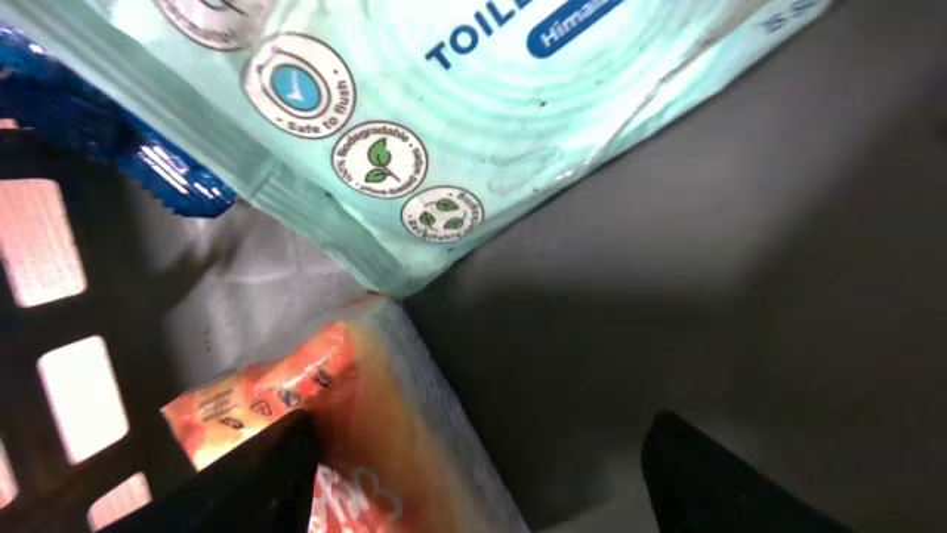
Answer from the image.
The horizontal and vertical correction to target the green wipes packet at 395,119 is 0.01 m left and 0.06 m up.
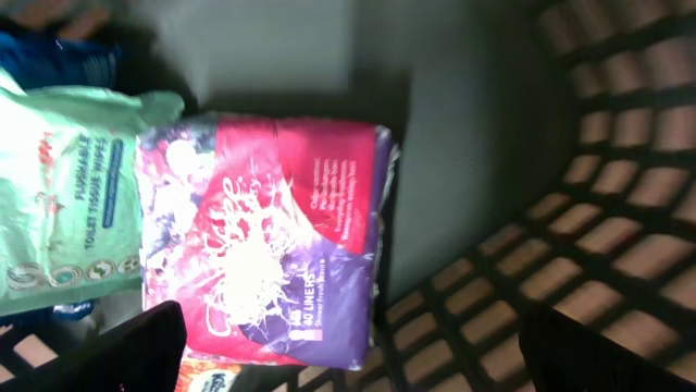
The horizontal and vertical correction to target the blue pack at 47,61 is 0.14 m left and 0.06 m up.
